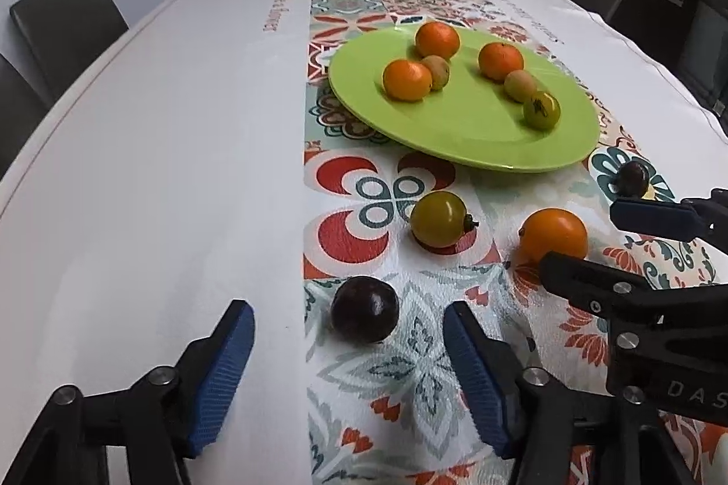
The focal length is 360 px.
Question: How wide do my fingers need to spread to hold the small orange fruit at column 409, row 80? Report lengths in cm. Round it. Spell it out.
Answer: Four centimetres

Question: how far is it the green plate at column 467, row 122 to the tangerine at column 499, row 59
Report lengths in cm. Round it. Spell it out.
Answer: Eight centimetres

